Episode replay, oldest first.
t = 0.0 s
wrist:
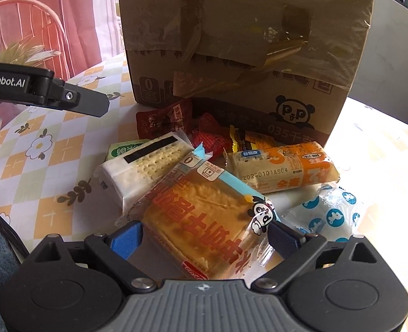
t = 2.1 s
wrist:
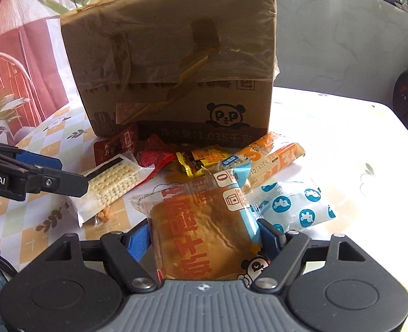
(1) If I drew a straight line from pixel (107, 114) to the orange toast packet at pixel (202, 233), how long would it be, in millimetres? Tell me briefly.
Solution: Just about 268 millimeters.
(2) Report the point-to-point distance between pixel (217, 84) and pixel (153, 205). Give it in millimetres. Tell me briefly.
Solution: About 159 millimeters.
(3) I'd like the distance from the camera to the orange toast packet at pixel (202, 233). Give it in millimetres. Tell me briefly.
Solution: The depth is 118 millimeters.
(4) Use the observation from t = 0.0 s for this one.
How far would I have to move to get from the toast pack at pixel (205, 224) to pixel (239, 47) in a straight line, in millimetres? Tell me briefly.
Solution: The distance is about 176 millimeters.
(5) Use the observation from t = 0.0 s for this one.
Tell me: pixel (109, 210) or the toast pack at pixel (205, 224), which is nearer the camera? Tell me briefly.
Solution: The toast pack at pixel (205, 224) sits closer.
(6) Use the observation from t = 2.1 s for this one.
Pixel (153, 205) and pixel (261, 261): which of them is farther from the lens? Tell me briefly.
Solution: That would be pixel (153, 205).
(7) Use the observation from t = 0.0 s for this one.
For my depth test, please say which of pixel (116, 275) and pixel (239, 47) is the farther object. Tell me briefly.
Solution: Pixel (239, 47) is more distant.
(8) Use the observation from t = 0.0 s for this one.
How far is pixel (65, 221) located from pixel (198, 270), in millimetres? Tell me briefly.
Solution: Just about 160 millimeters.
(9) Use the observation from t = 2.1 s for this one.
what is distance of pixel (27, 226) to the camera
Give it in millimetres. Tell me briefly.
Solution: That's 205 millimeters.
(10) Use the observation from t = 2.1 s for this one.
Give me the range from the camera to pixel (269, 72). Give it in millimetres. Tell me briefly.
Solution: Roughly 203 millimeters from the viewpoint.
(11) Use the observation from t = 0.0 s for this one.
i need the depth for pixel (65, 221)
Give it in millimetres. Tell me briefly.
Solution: Close to 180 millimeters.
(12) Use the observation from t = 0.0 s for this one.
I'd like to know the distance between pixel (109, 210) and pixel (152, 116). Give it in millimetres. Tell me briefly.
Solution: 143 millimeters
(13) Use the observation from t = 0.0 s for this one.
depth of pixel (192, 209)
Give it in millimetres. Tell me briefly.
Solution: I'd say 127 millimeters.
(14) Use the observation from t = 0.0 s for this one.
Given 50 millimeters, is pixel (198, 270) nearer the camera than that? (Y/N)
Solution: N
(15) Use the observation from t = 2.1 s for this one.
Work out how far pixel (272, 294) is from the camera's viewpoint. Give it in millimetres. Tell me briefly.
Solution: About 52 millimeters from the camera.
